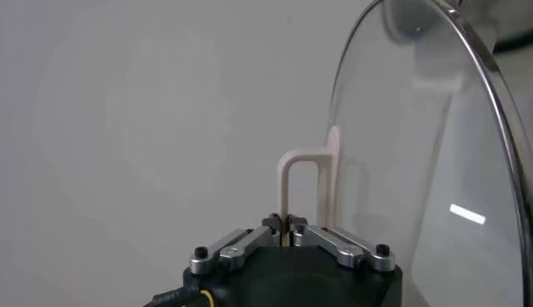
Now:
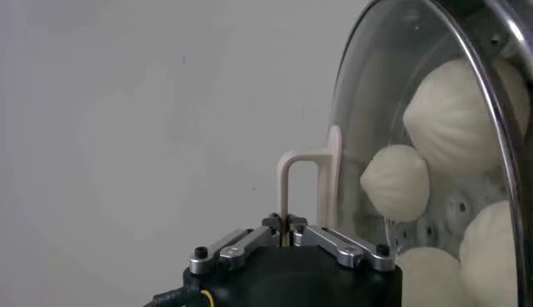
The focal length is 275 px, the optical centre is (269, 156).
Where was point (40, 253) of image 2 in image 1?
[75, 92]
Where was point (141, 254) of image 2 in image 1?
[172, 96]
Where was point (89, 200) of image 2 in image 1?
[122, 35]
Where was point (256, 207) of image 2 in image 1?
[290, 46]
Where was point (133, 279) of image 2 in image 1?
[164, 123]
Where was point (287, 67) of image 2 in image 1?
out of view
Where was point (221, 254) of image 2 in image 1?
on the gripper
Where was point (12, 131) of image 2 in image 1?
out of view
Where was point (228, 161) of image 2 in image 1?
out of view
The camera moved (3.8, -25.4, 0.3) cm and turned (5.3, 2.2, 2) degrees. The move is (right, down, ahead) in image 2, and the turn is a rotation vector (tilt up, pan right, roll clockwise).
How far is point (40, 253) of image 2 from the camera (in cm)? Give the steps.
In image 1: (75, 92)
Lens distortion: small
With the camera's turn undone = (75, 92) rotated by (-5.3, -2.2, -2) degrees = (60, 124)
Shift in y = 124 - 253 = -129 px
Pixels from centre = 124 - 156 = -32 px
Depth = (focal length * move down - pixels from centre * move ahead) / shift = (275 * (-25.4) - (-32) * 0.3) / (-129) = (-6985 - (-9.6)) / (-129) = -6975.4 / (-129) = 54.1 cm
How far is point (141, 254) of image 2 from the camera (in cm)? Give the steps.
In image 1: (172, 96)
Lens distortion: small
With the camera's turn undone = (172, 96) rotated by (-5.3, -2.2, -2) degrees = (160, 125)
Shift in y = 125 - 254 = -129 px
Pixels from centre = 125 - 156 = -31 px
Depth = (focal length * move down - pixels from centre * move ahead) / shift = (275 * (-25.4) - (-31) * 0.3) / (-129) = (-6985 - (-9.3)) / (-129) = -6975.7 / (-129) = 54.1 cm
